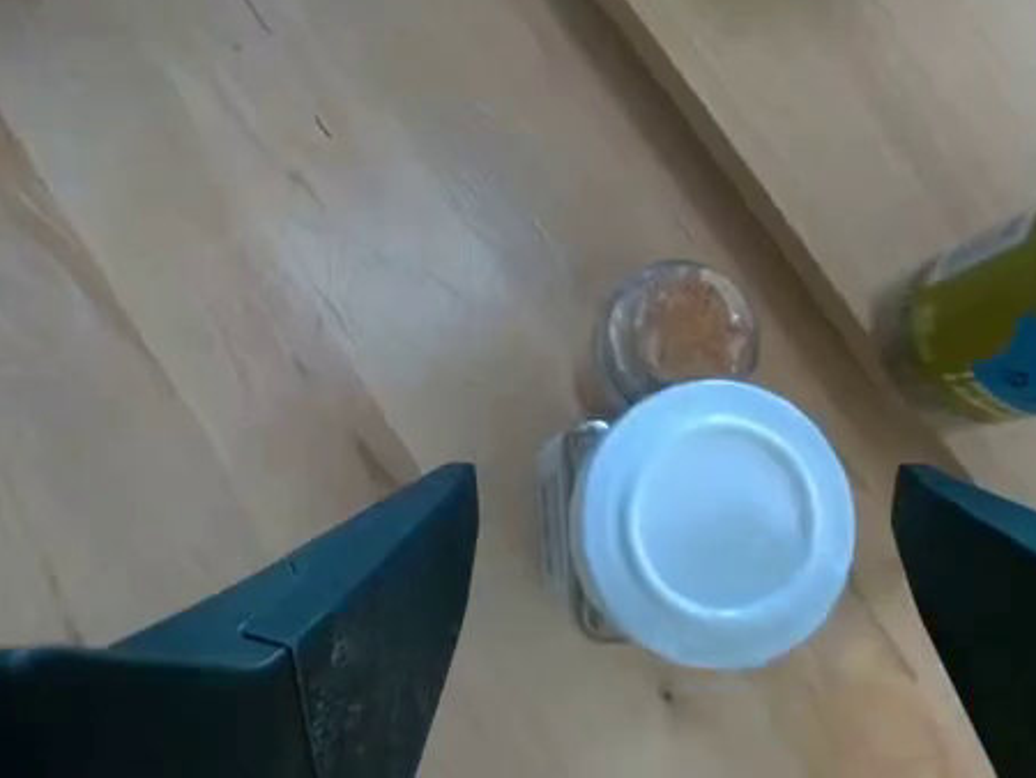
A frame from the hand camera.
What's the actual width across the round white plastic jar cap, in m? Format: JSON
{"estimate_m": 0.044}
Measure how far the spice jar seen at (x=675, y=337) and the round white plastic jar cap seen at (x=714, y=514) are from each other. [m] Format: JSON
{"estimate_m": 0.061}
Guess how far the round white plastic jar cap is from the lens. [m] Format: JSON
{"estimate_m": 0.114}
